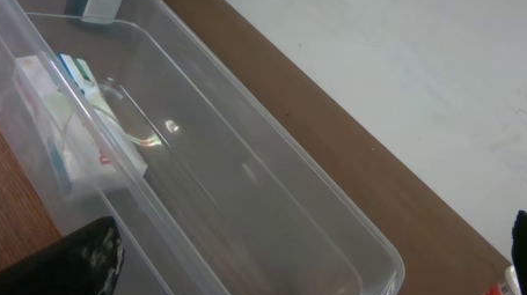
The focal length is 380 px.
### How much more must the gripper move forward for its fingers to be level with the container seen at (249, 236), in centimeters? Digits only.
16.7

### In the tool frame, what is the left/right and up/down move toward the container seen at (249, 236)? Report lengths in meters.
0.046 to the left, 0.164 down

